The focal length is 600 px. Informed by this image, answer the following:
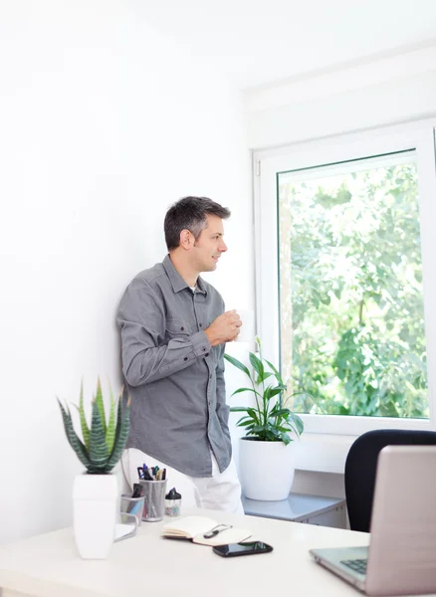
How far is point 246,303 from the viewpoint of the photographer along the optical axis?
321 centimetres

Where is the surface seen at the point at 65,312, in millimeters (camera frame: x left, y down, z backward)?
(513, 48, -2029)

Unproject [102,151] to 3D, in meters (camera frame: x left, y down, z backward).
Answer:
(0.43, -0.55, -2.27)

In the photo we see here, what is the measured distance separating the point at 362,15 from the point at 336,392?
1.79 meters

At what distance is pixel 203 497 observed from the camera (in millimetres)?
2271

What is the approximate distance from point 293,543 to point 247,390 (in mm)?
1478

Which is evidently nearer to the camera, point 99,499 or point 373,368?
point 99,499

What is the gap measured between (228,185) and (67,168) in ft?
3.97

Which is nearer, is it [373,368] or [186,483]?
[186,483]

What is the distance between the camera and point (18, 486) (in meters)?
1.81

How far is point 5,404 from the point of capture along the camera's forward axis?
1.79 m

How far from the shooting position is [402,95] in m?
2.95

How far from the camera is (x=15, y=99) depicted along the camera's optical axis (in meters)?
1.91

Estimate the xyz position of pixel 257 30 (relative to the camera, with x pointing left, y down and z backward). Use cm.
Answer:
(-18, -121, -273)

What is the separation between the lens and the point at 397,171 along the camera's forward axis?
3.07 m

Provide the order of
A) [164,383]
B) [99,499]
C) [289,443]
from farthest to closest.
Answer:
1. [289,443]
2. [164,383]
3. [99,499]

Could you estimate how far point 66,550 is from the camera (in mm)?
1443

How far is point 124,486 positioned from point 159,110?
1.57m

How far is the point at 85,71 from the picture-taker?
2.22 meters

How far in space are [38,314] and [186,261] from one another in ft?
2.13

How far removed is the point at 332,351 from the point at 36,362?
173cm

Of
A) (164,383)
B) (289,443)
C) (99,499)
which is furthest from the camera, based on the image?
(289,443)
